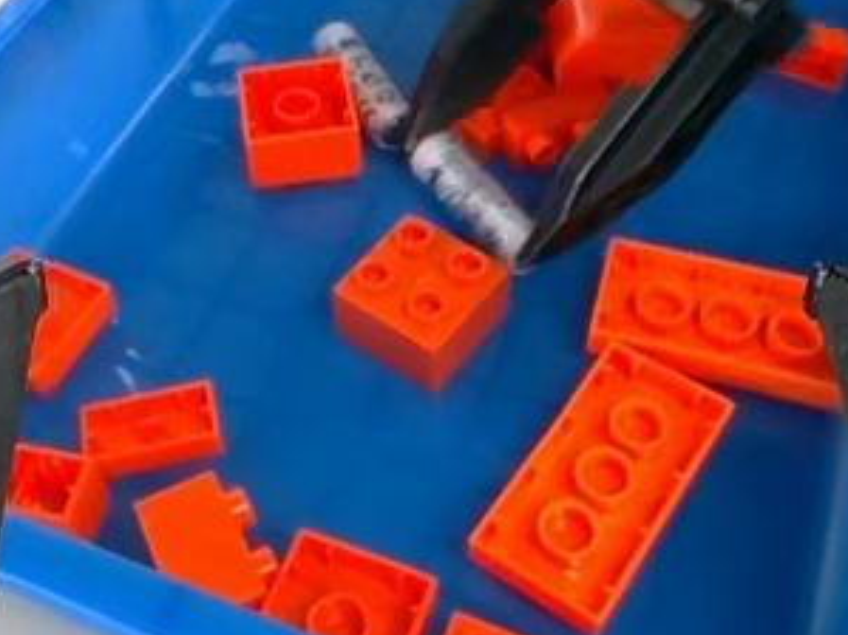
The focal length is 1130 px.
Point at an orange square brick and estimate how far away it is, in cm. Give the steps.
Location: (424, 296)
Edge pixels: (361, 262), (484, 338)
Size in pixels = √((484 - 361)² + (338 - 262)²) = 145 px
Physical size ≈ 3.3 cm
Distance from the camera = focal length · physical size / size in pixels = 1130 · 3.3 / 145 = 25.7 cm
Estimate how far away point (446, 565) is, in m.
0.227
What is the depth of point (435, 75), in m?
0.294
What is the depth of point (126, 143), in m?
0.316
